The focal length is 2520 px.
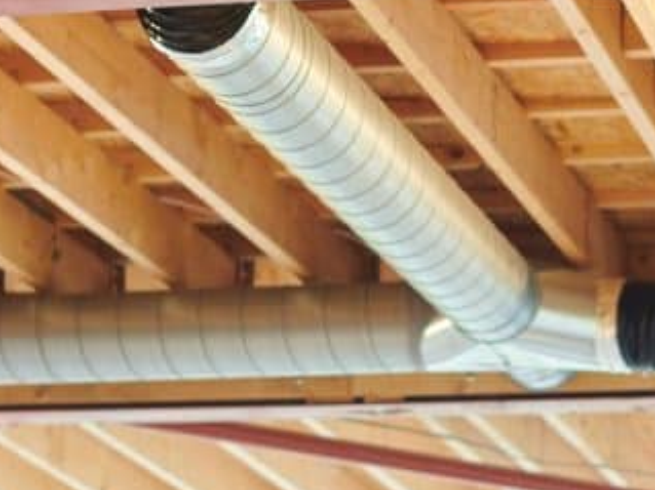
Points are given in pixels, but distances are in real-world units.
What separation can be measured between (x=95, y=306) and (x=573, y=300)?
1.54m

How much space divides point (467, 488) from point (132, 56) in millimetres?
5264

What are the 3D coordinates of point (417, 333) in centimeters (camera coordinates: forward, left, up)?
(783, -28, -27)

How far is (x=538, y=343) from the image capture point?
7.73 meters

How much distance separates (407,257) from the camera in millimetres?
6989

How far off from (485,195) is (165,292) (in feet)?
3.54

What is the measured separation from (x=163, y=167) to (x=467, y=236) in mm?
1046

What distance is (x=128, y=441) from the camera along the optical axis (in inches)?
421

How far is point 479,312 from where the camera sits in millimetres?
7430

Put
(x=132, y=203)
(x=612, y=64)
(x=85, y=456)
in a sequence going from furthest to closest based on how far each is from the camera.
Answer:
(x=85, y=456) → (x=132, y=203) → (x=612, y=64)

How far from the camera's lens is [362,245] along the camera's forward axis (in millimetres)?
8569

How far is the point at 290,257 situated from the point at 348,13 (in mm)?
1389

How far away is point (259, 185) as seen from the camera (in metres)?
7.94

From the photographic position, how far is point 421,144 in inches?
292

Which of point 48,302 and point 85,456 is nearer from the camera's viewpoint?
point 48,302

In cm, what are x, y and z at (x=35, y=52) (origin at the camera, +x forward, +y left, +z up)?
(659, 75, 50)

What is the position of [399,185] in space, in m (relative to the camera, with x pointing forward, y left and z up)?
(6.64, -0.19, 0.16)

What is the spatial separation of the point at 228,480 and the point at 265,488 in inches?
21.9

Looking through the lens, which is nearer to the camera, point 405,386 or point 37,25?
point 37,25

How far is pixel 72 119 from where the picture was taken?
7.77 meters

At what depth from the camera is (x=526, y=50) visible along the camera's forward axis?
697 centimetres

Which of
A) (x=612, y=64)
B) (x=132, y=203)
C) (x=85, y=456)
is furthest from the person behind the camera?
(x=85, y=456)
